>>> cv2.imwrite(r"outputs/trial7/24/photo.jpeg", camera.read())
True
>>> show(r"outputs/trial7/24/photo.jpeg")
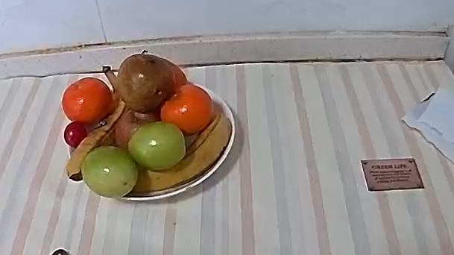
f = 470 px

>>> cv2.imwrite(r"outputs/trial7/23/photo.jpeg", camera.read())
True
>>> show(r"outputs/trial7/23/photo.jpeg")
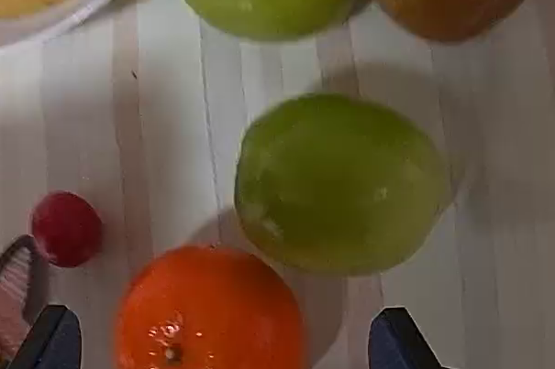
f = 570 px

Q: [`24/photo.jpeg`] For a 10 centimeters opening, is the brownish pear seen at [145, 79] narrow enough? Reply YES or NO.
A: YES
